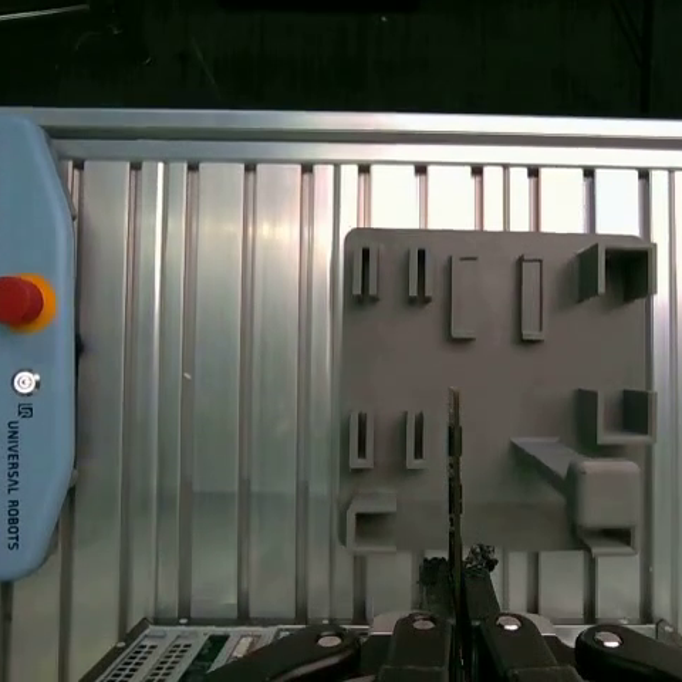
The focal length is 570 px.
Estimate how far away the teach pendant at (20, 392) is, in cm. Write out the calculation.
Actual size ≈ 28.8 cm
Edge pixels: (20, 117), (20, 576)
Size in pixels = 576 - 117 = 459 px
Depth = focal length · actual size / size in pixels = 570 · 28.8 / 459 = 35.8 cm
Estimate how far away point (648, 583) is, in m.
0.387
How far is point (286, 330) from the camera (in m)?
0.384
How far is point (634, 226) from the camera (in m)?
0.394
